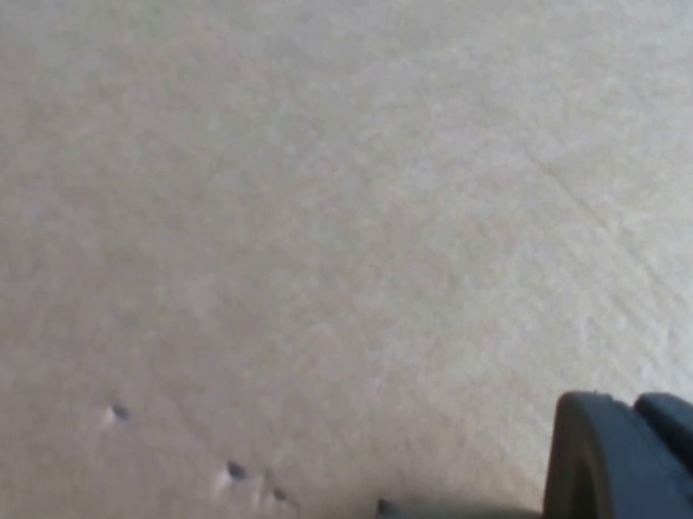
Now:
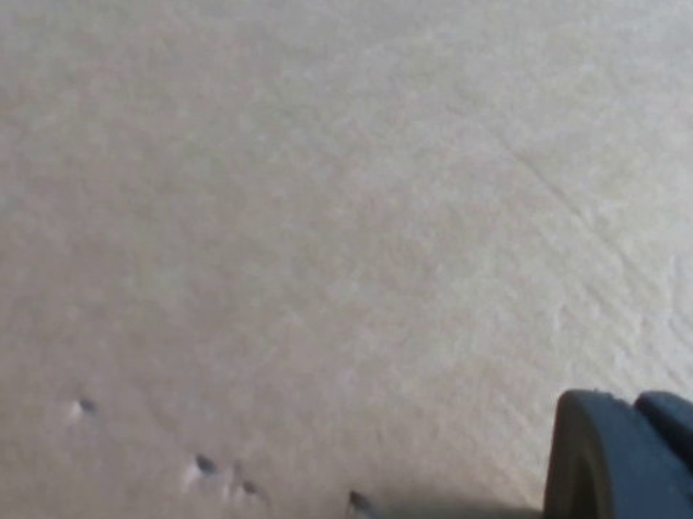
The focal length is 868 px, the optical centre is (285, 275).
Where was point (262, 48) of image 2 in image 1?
[289, 61]
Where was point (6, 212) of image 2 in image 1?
[41, 221]
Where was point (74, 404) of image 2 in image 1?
[107, 411]
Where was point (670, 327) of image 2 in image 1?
out of view
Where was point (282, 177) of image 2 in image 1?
[310, 188]
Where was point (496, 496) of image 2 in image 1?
[524, 506]
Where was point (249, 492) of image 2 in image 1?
[279, 499]
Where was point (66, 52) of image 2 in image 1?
[99, 65]
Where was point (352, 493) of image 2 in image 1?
[381, 501]
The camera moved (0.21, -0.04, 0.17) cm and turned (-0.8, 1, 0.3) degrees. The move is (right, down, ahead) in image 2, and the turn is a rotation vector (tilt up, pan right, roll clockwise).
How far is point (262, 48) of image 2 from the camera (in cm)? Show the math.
Match in image 1: (289, 61)
Lens distortion: small
With the camera's turn undone = (289, 61) rotated by (0.8, -1, -0.3) degrees = (273, 48)
Shift in x = 273 - 262 = 11 px
Pixels from centre = 273 - 285 = -12 px
Depth = (focal length * move right - pixels from centre * move ahead) / shift = (868 * 0.21 - (-12) * 0.17) / 11 = (182.28 - (-2.04)) / 11 = 184.32 / 11 = 16.8 cm
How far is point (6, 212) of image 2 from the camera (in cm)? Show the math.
Match in image 1: (41, 221)
Lens distortion: small
With the camera's turn undone = (41, 221) rotated by (0.8, -1, -0.3) degrees = (24, 210)
Shift in x = 24 - 6 = 18 px
Pixels from centre = 24 - 285 = -261 px
Depth = (focal length * move right - pixels from centre * move ahead) / shift = (868 * 0.21 - (-261) * 0.17) / 18 = (182.28 - (-44.37)) / 18 = 226.65 / 18 = 12.6 cm
